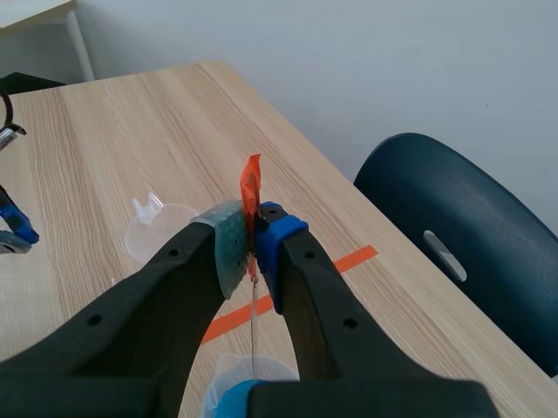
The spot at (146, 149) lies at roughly 633 millimeters from the camera.
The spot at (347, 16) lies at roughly 932 millimeters from the camera.
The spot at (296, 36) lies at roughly 1007 millimeters from the camera.
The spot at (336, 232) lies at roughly 538 millimeters from the camera.
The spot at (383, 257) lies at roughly 513 millimeters from the camera.
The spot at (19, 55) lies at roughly 1222 millimeters from the camera.
